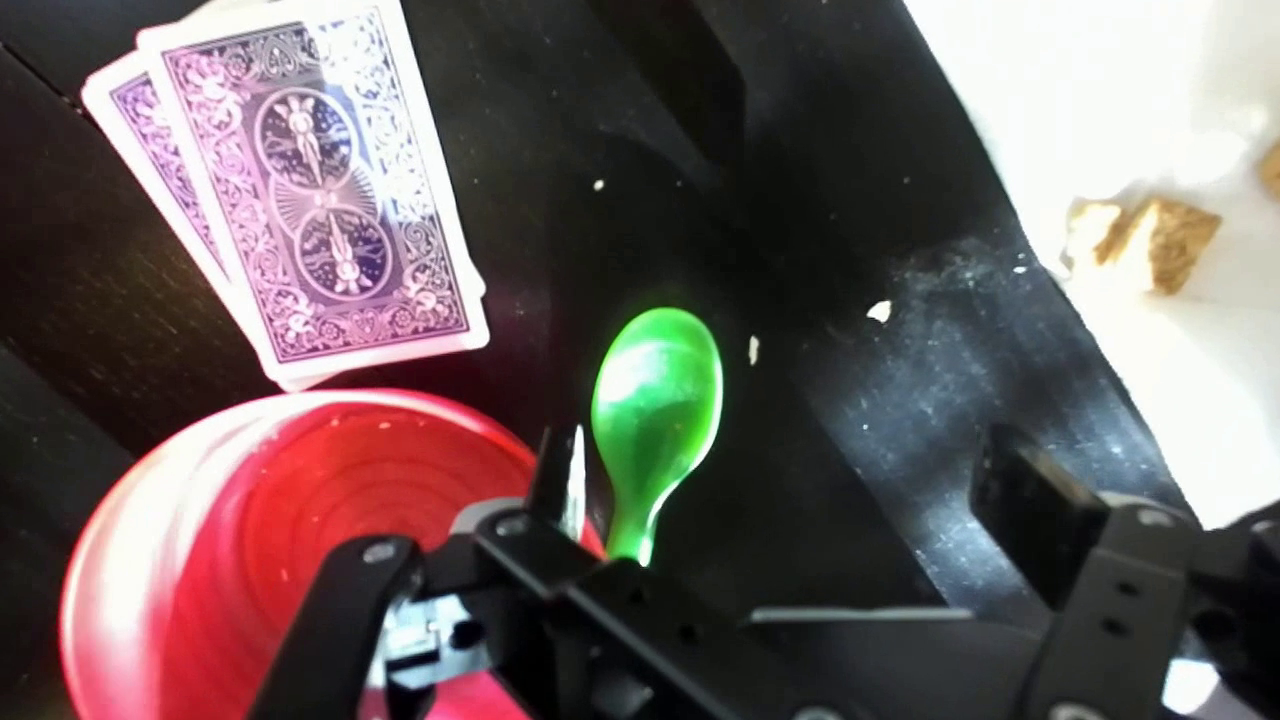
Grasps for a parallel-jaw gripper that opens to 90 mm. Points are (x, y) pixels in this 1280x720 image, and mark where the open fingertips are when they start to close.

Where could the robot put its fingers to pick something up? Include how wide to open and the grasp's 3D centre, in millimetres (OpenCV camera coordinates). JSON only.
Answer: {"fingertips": [[555, 411], [757, 428]], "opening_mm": 54, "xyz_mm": [3, 15, 198]}

